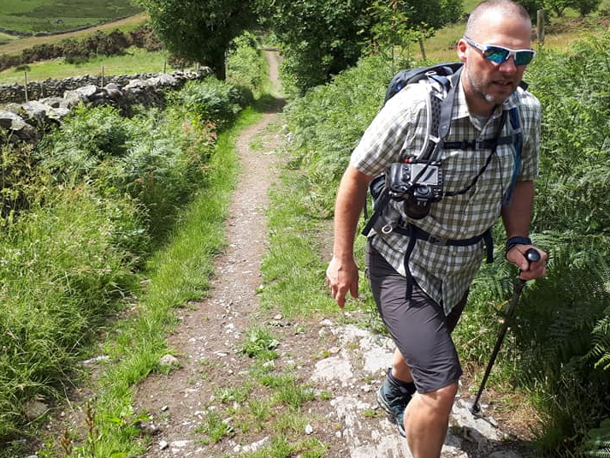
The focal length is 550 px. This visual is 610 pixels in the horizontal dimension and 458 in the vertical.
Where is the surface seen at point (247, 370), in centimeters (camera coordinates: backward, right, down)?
(-487, -51, 123)

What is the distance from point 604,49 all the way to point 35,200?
6.67 m

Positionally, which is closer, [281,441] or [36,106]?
[281,441]

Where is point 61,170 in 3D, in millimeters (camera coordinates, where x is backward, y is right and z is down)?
(-8062, -3674, -877)

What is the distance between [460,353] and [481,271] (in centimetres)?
95

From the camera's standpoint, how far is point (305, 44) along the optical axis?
1733cm

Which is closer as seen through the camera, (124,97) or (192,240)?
(192,240)

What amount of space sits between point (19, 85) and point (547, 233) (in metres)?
33.5

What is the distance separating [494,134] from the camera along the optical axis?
2.78m

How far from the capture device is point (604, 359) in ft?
9.39

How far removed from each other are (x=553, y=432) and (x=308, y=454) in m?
1.51

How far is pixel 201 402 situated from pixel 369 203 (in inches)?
139

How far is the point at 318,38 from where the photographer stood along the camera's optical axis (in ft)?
57.1

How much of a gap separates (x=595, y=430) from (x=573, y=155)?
5.57 ft

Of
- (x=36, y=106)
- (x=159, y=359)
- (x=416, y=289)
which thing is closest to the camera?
(x=416, y=289)

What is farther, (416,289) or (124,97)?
(124,97)

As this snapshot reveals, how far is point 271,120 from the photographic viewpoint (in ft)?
63.8

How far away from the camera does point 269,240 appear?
7842 millimetres

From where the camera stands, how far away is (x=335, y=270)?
2.95 metres

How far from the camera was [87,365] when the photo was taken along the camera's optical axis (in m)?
4.92

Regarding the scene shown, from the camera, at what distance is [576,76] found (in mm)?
4582

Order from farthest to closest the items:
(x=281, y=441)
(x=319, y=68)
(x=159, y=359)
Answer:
(x=319, y=68)
(x=159, y=359)
(x=281, y=441)

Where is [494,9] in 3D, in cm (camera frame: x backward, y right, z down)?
(-254, 88, -102)
